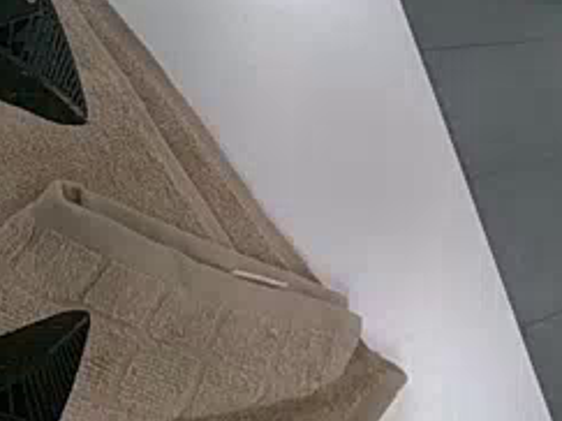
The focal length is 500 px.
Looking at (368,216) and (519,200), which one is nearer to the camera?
(368,216)

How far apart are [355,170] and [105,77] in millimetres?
152

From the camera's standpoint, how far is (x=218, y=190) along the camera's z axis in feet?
0.874

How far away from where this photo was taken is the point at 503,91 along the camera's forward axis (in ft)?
5.140

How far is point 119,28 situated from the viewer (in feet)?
0.869

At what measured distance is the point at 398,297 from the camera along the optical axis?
29.8cm

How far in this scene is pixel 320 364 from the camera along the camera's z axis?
0.835ft

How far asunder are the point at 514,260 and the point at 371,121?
1.250m

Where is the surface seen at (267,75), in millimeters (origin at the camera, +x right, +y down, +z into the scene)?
(-9, -83, 307)

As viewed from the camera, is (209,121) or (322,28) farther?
(322,28)

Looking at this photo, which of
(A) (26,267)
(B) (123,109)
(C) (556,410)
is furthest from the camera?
(C) (556,410)

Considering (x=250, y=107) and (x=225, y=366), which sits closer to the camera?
(x=225, y=366)

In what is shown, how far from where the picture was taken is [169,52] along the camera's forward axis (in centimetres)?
28.8

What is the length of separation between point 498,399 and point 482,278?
2.87 inches

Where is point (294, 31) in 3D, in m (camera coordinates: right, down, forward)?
(0.009, -0.115, 0.323)

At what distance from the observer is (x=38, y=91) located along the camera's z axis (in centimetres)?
15.2

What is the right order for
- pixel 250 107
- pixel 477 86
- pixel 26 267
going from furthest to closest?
pixel 477 86 → pixel 250 107 → pixel 26 267

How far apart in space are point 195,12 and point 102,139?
10.5cm

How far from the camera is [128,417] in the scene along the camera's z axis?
22.0cm

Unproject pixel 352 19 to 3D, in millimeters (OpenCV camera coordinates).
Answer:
(48, -129, 342)

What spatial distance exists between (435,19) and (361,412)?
5.007 ft

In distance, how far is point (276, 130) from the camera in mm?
299

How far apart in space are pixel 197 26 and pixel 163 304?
167mm
